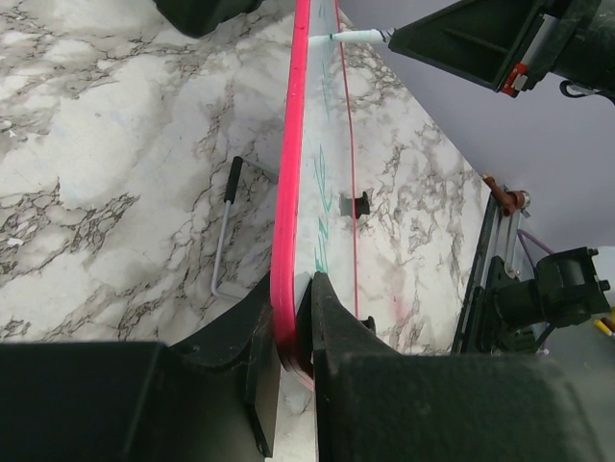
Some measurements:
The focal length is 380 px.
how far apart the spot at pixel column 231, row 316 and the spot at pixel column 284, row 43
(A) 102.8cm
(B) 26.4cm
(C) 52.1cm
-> C
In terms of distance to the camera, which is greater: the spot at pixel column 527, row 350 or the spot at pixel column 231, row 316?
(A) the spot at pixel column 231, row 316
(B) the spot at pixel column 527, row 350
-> B
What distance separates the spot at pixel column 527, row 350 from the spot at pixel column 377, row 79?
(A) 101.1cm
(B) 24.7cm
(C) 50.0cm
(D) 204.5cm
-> C
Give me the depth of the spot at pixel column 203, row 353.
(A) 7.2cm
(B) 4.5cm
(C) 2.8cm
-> A
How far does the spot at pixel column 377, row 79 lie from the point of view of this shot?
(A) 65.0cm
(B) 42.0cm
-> A
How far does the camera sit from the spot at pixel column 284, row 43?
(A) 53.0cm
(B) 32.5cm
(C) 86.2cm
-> A
